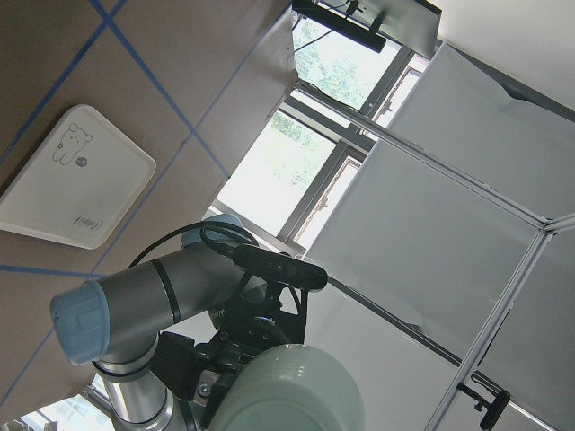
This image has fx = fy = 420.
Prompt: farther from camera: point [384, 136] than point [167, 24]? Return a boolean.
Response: True

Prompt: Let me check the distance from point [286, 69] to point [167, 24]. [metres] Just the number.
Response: 0.61

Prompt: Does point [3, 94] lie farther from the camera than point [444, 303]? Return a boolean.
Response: False

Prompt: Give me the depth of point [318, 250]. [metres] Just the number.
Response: 2.36

